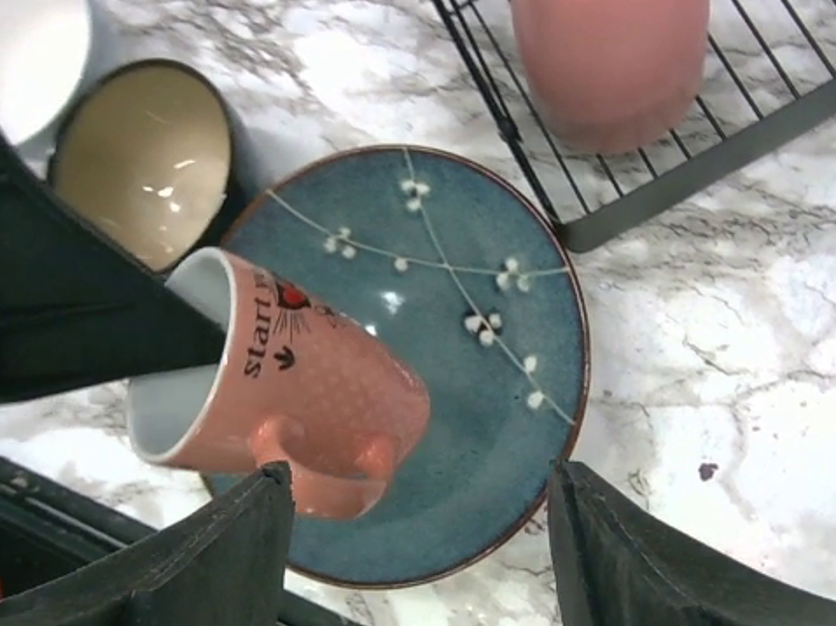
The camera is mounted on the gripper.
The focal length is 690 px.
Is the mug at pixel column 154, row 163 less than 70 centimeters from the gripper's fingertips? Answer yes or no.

Yes.

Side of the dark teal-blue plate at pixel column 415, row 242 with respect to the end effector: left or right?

Left.

